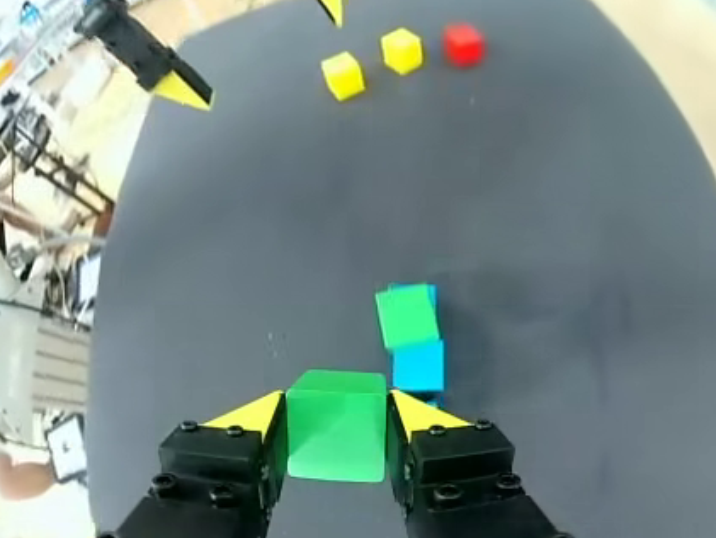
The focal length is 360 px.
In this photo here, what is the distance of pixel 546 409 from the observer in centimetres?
20.7

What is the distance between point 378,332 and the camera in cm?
25.0

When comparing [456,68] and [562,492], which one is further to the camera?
[456,68]

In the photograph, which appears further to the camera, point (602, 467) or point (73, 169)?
point (73, 169)

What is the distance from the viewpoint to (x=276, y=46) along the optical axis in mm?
398

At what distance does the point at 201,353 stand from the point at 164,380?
48 mm

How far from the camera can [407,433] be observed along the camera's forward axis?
0.251ft

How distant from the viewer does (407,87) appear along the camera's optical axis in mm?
325

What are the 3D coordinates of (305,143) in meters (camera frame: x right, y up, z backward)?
(-0.049, 0.118, -0.324)

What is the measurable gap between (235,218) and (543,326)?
0.268 meters

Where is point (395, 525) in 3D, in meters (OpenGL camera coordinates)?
(0.027, -0.175, -0.200)

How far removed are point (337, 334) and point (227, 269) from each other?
0.113 m

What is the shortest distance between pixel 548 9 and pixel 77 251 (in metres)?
1.825

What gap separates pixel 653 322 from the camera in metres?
0.204

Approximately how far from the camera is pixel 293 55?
0.383 m

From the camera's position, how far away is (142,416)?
0.858 feet

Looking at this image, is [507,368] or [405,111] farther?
[405,111]

